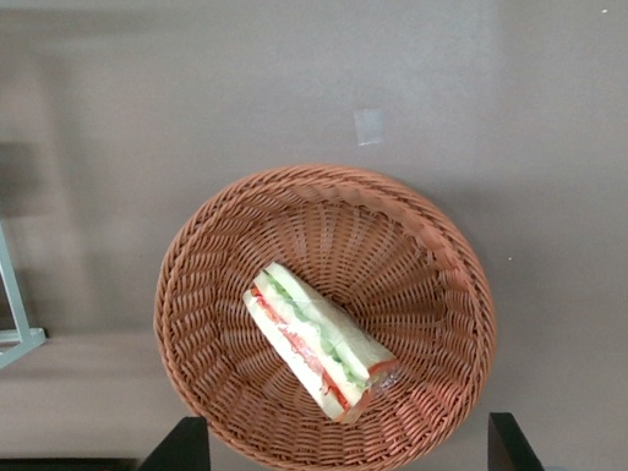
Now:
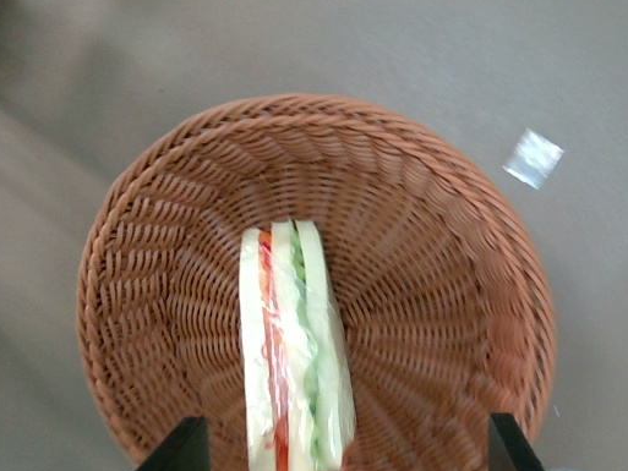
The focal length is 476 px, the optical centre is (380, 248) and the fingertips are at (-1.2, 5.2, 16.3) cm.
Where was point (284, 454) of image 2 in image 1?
[338, 391]
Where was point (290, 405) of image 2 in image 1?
[324, 366]
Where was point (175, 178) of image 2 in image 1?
[197, 255]
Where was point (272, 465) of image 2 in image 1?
[334, 401]
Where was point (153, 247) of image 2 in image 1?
[199, 307]
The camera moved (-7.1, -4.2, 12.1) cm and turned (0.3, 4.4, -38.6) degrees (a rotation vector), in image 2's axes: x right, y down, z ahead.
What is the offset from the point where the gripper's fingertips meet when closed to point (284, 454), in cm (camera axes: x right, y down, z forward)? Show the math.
Same point in image 1: (338, 391)
Lens distortion: small
Without the rotation = (338, 391) rotated by (-0.3, -4.4, 38.6) degrees = (221, 325)
Parallax in y = 325 - 454 = -129 px
Pixels from centre = 325 - 248 = 77 px
Depth = (focal length * move down - pixels from centre * move ahead) / parallax = (476 * (-4.2) - 77 * 12.1) / (-129) = (-1999.2 - 931.7) / (-129) = -2930.9 / (-129) = 22.7 cm
Right of the camera = (x - centre x) * depth / focal length = (284 - 380) * 22.7 / 476 = -4.6 cm
Down from the camera = (y - centre y) * depth / focal length = (454 - 248) * 22.7 / 476 = 9.8 cm
From the fingertips = (right, down, depth) - fingertips = (-4.6, 9.8, 22.7) - (-1.2, 5.2, 16.3) = (-3.4, 4.6, 6.4) cm
Between the fingers? no
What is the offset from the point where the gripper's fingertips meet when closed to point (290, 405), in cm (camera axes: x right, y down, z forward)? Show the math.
Same point in image 1: (324, 366)
Lens distortion: small
Without the rotation = (324, 366) rotated by (-0.3, -4.4, 38.6) degrees = (225, 297)
Parallax in y = 297 - 405 = -108 px
Pixels from centre = 297 - 248 = 49 px
Depth = (focal length * move down - pixels from centre * move ahead) / parallax = (476 * (-4.2) - 49 * 12.1) / (-108) = (-1999.2 - 592.9) / (-108) = -2592.1 / (-108) = 24.0 cm
Right of the camera = (x - centre x) * depth / focal length = (290 - 380) * 24.0 / 476 = -4.5 cm
Down from the camera = (y - centre y) * depth / focal length = (405 - 248) * 24.0 / 476 = 7.9 cm
From the fingertips = (right, down, depth) - fingertips = (-4.5, 7.9, 24.0) - (-1.2, 5.2, 16.3) = (-3.3, 2.7, 7.7) cm
Between the fingers? no
